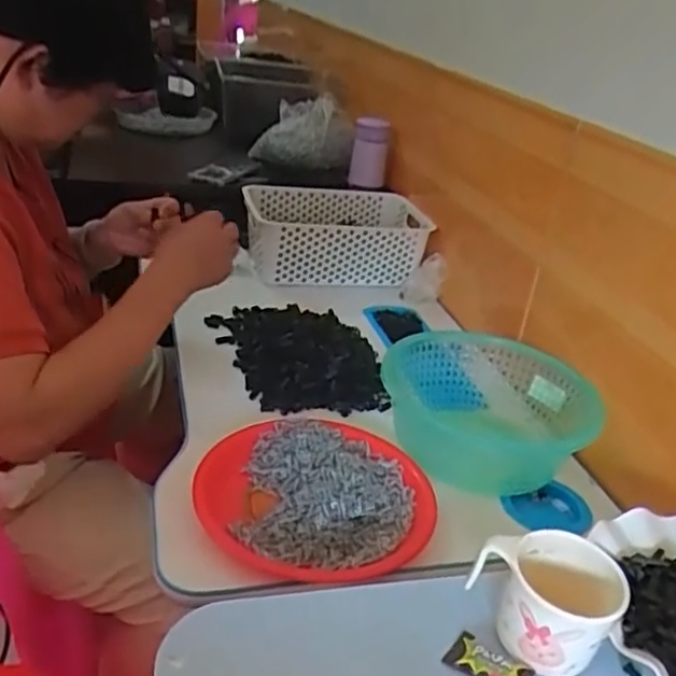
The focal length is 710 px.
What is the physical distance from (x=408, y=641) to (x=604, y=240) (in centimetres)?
54.1

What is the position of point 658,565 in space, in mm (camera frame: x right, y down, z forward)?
(255, 181, 562)

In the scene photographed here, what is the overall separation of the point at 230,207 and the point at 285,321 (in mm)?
451

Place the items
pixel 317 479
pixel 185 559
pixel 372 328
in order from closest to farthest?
pixel 185 559, pixel 317 479, pixel 372 328

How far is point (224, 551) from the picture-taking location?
625mm

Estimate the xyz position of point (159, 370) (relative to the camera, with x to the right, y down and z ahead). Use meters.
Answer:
(-0.304, 0.056, 1.205)

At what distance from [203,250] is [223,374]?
0.718 ft

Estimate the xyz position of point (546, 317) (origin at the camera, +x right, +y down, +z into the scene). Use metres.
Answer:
(0.292, -0.029, 0.989)

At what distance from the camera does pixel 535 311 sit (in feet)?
3.30

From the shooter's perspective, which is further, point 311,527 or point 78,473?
point 78,473

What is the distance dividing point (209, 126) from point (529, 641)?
1.51m

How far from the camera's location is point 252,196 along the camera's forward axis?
1.29 metres

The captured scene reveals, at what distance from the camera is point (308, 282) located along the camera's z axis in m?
1.21

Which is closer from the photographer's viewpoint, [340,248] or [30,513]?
[30,513]

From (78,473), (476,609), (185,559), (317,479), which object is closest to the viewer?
(476,609)

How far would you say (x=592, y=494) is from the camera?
814 mm

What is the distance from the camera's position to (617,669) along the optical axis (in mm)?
489

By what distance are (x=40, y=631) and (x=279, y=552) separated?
1.557 feet

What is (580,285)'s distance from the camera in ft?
2.94

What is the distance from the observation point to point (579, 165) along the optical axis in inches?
32.77

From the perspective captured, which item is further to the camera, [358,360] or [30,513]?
[358,360]

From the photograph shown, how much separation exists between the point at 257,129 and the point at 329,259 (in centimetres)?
50.6

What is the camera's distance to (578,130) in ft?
2.68
